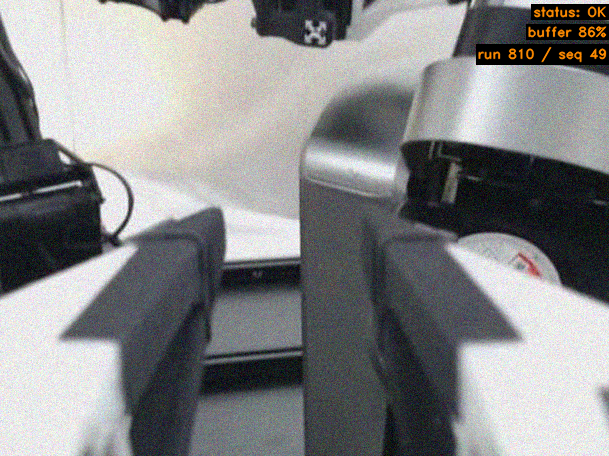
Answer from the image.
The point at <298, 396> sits 26.3 inches from the camera.
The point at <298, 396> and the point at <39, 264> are 9.3 inches apart.
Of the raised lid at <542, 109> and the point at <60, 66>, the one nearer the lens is the raised lid at <542, 109>.
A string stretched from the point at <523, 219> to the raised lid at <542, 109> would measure 2.1 inches.
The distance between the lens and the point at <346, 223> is 15.4 inches.
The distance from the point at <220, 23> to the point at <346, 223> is 22.7 inches.
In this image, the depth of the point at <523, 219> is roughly 12.1 inches.
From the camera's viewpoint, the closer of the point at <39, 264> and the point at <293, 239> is the point at <39, 264>.
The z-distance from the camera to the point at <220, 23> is 35.7 inches.
